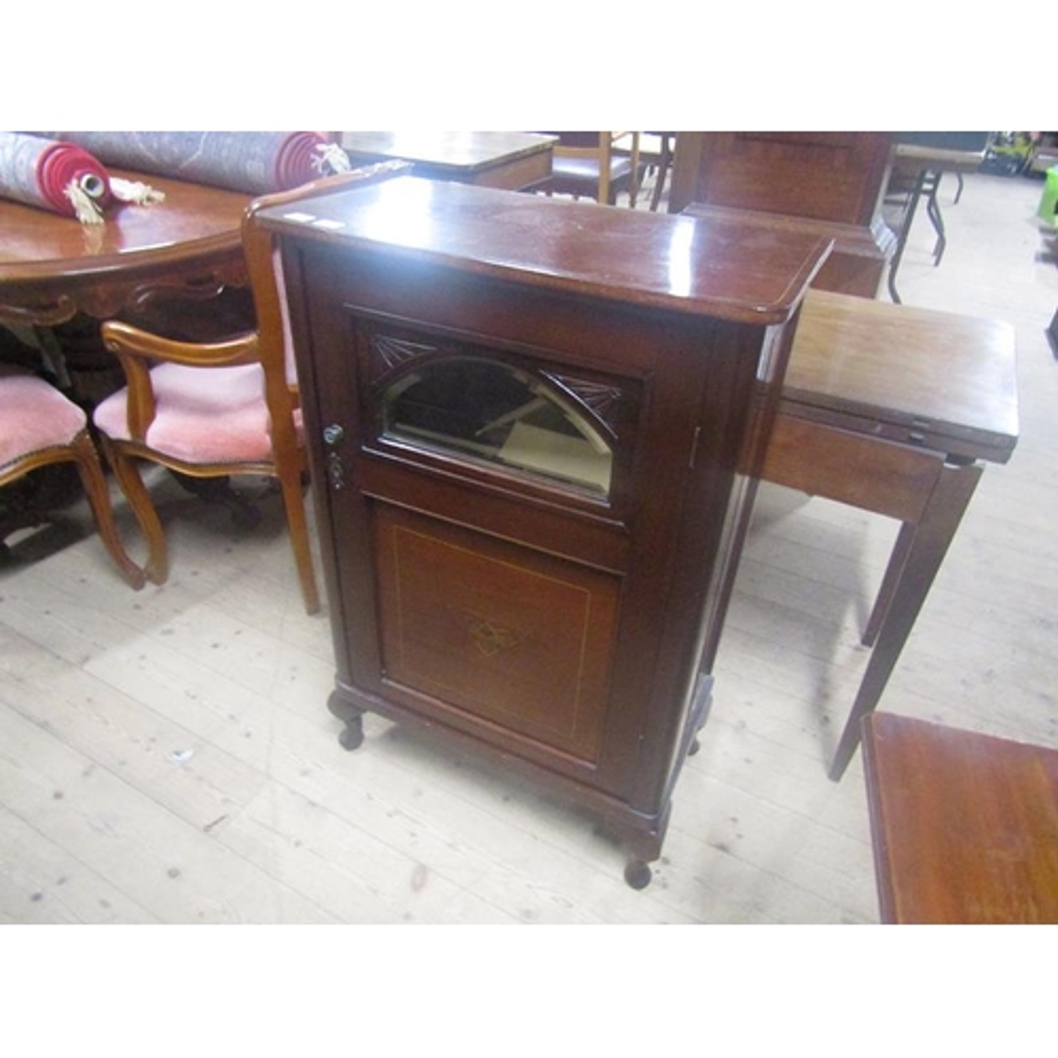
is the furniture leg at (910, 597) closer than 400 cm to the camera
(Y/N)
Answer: Y
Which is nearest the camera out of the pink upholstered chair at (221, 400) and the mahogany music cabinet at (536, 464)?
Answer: the mahogany music cabinet
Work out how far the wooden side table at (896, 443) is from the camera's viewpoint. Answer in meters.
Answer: about 1.503 m
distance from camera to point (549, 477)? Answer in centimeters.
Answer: about 138.5 cm
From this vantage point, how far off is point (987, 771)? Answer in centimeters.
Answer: about 114.3 cm
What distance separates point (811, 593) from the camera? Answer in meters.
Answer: about 2.374 m
